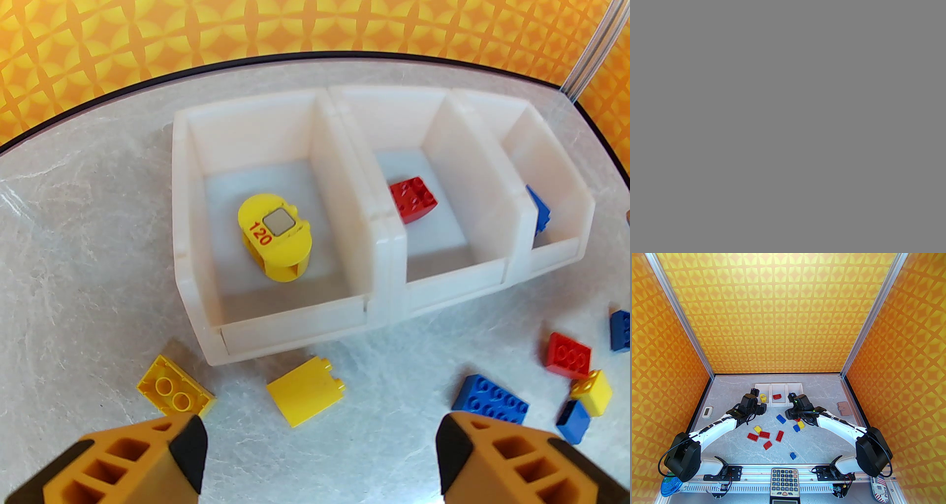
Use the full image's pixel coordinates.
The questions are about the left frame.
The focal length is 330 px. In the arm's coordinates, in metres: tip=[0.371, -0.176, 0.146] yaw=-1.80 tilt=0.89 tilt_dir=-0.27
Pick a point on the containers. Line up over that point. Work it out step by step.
Containers: at (378, 232)
Spot straight below the gripper: (286, 409)
Gap right in the picture ≈ 0.050 m
Gap up in the picture ≈ 0.097 m
Picture right, in the arm's axes = (cos(yaw), sin(yaw)) = (cos(-1.80), sin(-1.80)) = (-0.227, -0.974)
Picture up, in the arm's axes = (-sin(yaw), cos(yaw)) = (0.974, -0.227)
Move = gap right · picture right + gap up · picture up = 0.050 · (-0.227, -0.974) + 0.097 · (0.974, -0.227) = (0.083, -0.071) m
Goal = tip + move = (0.371, -0.176) + (0.083, -0.071) = (0.454, -0.247) m
Length of the move = √(0.083² + (-0.071)²) = 0.109 m
Lined up to begin with (within 0.02 m)? 0.109 ≥ 0.02, so no
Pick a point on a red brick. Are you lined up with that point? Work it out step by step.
Red brick: at (412, 198)
Spot straight below the gripper: (286, 409)
Gap right in the picture ≈ 0.102 m
Gap up in the picture ≈ 0.160 m
Picture right, in the arm's axes = (cos(yaw), sin(yaw)) = (cos(-1.80), sin(-1.80)) = (-0.227, -0.974)
Picture up, in the arm's axes = (-sin(yaw), cos(yaw)) = (0.974, -0.227)
Move = gap right · picture right + gap up · picture up = 0.102 · (-0.227, -0.974) + 0.160 · (0.974, -0.227) = (0.133, -0.136) m
Goal = tip + move = (0.371, -0.176) + (0.133, -0.136) = (0.504, -0.312) m
Length of the move = √(0.133² + (-0.136)²) = 0.190 m
Lined up (within 0.02 m)? 0.190 ≥ 0.02, so no
